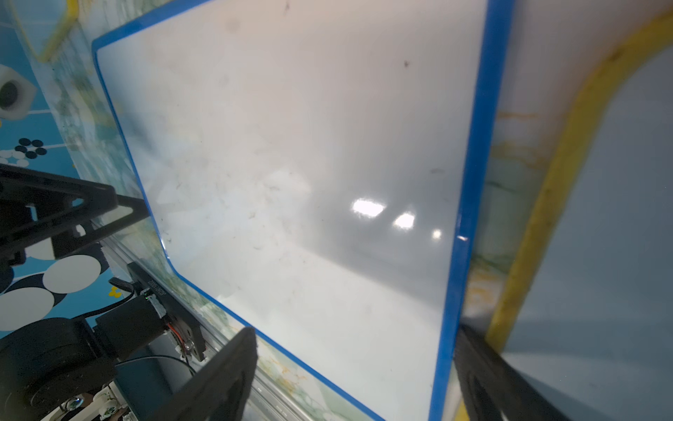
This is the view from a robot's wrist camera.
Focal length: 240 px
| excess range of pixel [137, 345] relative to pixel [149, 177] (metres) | 0.102 |
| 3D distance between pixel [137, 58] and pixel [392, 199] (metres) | 0.184 |
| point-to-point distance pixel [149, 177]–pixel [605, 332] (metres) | 0.289 |
